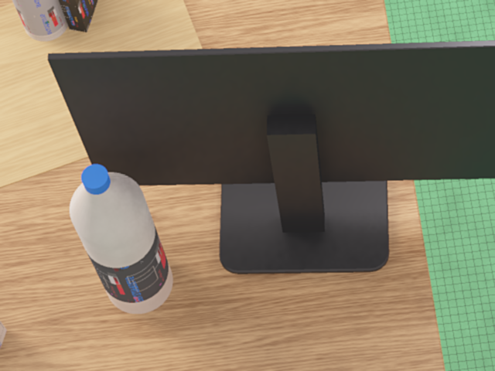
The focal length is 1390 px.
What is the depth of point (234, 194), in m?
1.833
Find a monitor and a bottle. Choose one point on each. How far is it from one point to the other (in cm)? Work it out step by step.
Monitor: at (290, 136), depth ≈ 156.3 cm
Bottle: at (121, 239), depth ≈ 157.8 cm
Gap in the image plane ≈ 22.5 cm
Depth gap = 157.8 − 156.3 = 1.5 cm
Straight-line distance = √(gap in the image plane² + depth gap²) = √(22.5² + 1.5²) = 22.5 cm
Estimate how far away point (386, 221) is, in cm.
179.7
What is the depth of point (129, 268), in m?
1.650
